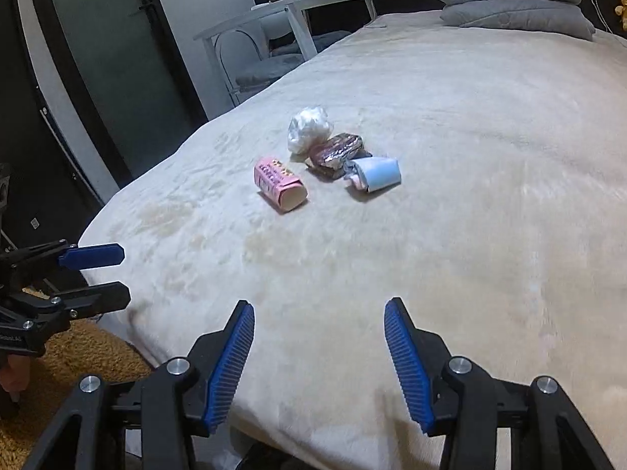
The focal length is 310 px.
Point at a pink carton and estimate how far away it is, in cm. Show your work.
Pixel: (274, 177)
Edge pixels: (267, 196), (290, 170)
Apparent size = sqrt((290 - 267)**2 + (196 - 170)**2) = 35 px
Real size ~ 3.4 cm
Distance = focal length * real size / apparent size = 310 * 3.4 / 35 = 30.1 cm
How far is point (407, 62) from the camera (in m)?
0.585
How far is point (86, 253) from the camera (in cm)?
20.5
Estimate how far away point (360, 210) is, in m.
0.273
